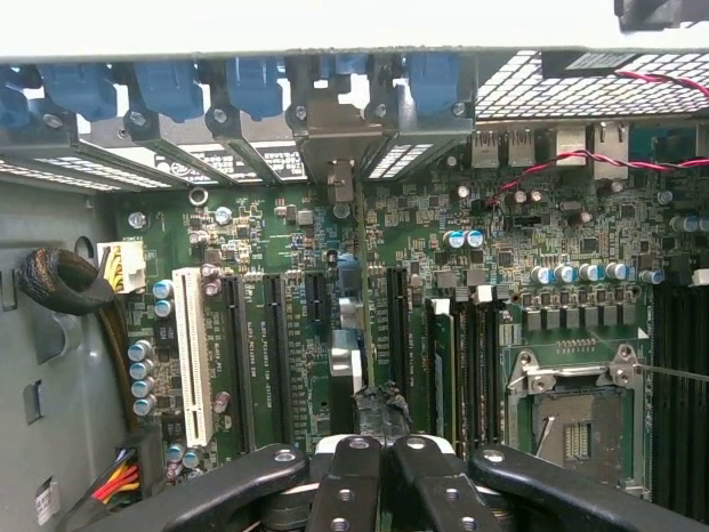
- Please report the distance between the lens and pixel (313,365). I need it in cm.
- 23.0 centimetres
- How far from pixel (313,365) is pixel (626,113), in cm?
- 18.6 centimetres
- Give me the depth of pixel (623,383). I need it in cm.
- 23.5 centimetres
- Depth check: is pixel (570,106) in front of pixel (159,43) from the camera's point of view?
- nope
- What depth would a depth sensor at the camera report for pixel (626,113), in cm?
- 19.3 centimetres
